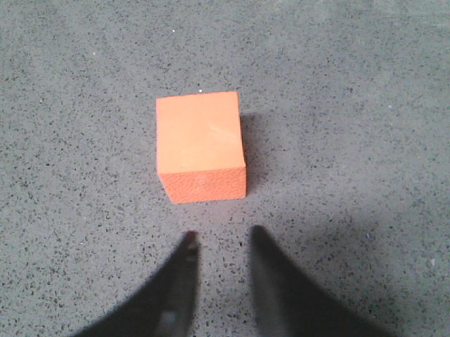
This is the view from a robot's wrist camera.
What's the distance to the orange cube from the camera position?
0.228 metres
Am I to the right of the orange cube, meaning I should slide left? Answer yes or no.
Yes
